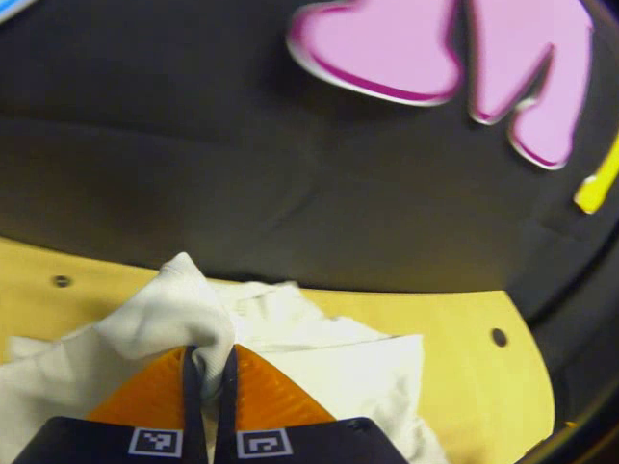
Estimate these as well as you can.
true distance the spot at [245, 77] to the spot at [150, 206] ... 6.0in.
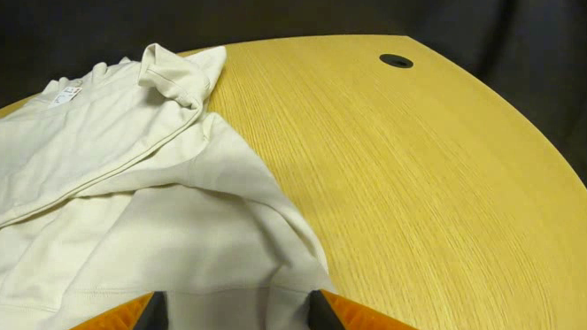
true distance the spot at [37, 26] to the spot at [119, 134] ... 11.5in.
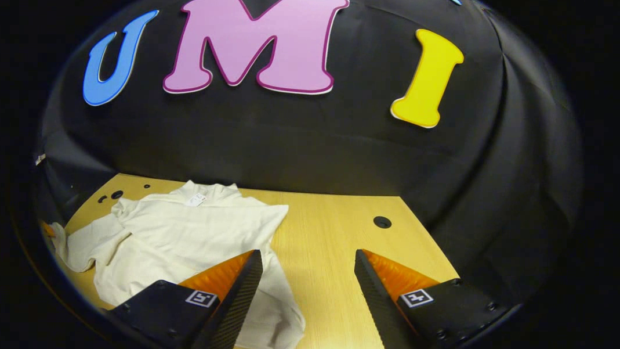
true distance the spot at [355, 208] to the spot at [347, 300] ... 11.6in.
